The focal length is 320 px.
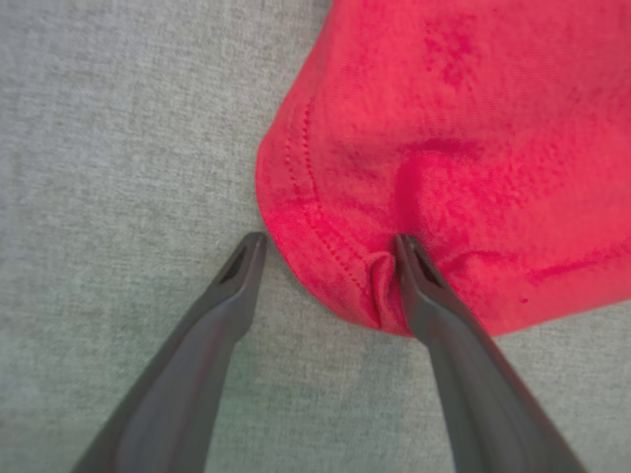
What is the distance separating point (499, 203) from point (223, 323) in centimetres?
9.6

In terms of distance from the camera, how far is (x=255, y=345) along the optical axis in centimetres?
9.7

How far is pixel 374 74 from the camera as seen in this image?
97 millimetres

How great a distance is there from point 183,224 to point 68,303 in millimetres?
36

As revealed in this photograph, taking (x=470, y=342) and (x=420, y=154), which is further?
(x=420, y=154)

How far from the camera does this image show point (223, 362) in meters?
0.075

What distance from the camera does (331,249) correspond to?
0.097m

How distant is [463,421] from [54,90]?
5.07 inches

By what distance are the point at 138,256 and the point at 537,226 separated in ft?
0.424

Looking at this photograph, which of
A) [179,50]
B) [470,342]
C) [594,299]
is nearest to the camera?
[470,342]

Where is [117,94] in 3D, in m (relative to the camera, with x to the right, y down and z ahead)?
(-0.056, -0.040, 0.088)

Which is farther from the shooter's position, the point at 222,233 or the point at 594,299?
the point at 594,299

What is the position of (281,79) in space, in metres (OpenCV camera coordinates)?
(-0.010, -0.049, 0.097)

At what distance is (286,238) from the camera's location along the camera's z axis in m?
0.096

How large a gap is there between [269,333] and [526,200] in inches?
3.83

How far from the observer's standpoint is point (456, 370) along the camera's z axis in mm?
68

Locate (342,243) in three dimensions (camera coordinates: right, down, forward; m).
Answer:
(0.008, 0.002, 0.098)

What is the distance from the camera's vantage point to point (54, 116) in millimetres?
84

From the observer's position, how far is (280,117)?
9.5 cm

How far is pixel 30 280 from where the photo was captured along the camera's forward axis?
0.083m

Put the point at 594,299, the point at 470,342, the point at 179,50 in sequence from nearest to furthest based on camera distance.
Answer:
the point at 470,342 → the point at 179,50 → the point at 594,299

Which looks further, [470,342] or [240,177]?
[240,177]

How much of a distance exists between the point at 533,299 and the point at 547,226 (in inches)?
1.03
